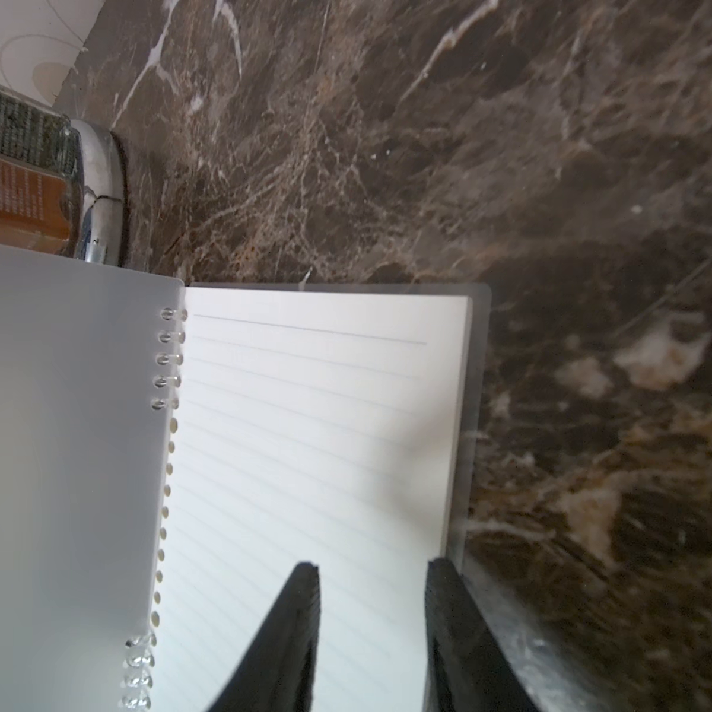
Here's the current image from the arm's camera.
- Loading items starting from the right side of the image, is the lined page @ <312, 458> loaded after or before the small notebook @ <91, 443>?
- before
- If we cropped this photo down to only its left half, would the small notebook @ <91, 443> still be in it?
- yes
